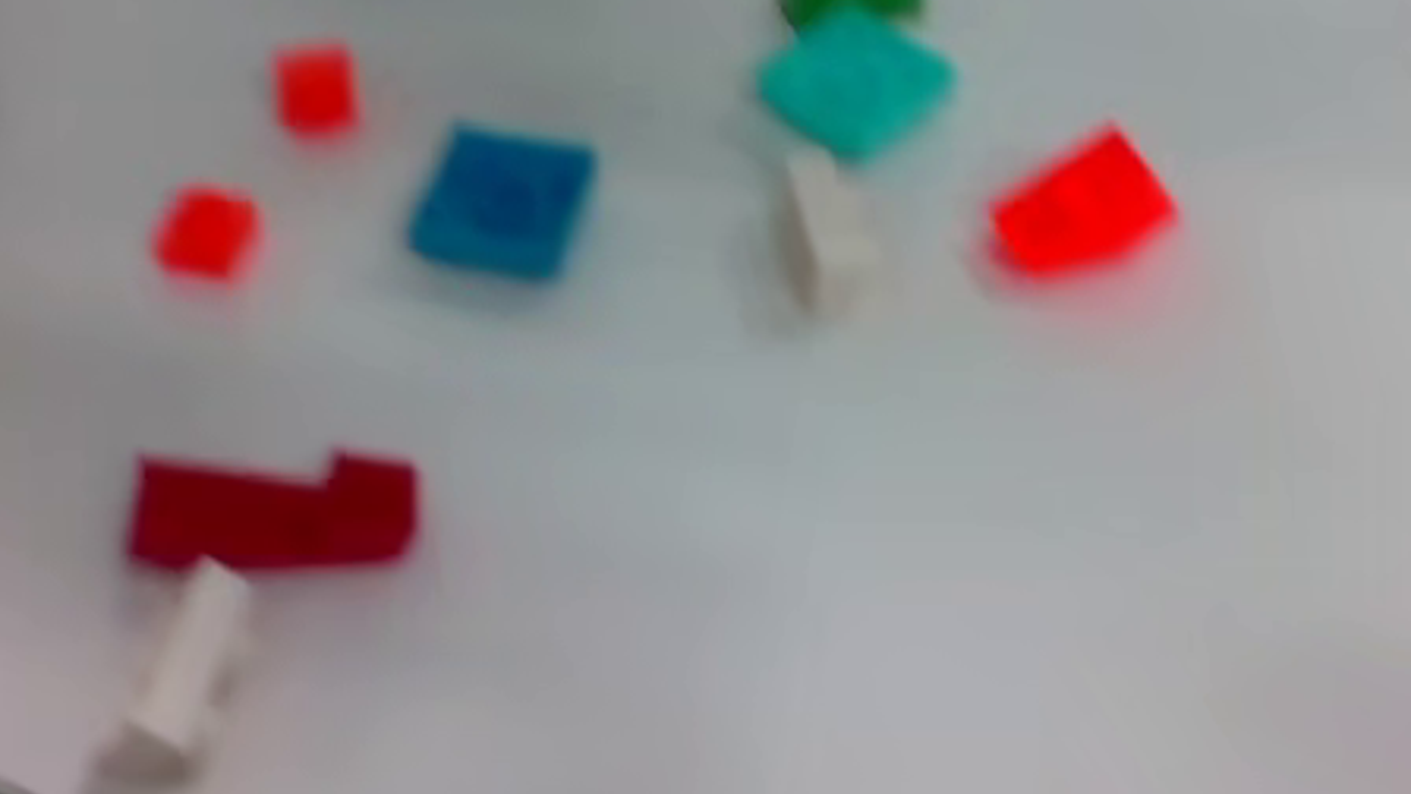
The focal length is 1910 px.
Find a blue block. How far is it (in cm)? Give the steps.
Pixel: (502, 200)
Edges: (426, 188), (577, 218)
Apparent span = sqrt((577 - 426)^2 + (218 - 188)^2) = 154 px
Physical span: about 3.2 cm
Depth = focal length * physical span / apparent span = 1910 * 3.2 / 154 = 39.7 cm
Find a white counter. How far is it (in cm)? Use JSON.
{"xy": [1154, 619], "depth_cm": 32.9}
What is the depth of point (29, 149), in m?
0.413
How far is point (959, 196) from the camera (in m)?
0.408
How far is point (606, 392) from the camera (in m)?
0.364
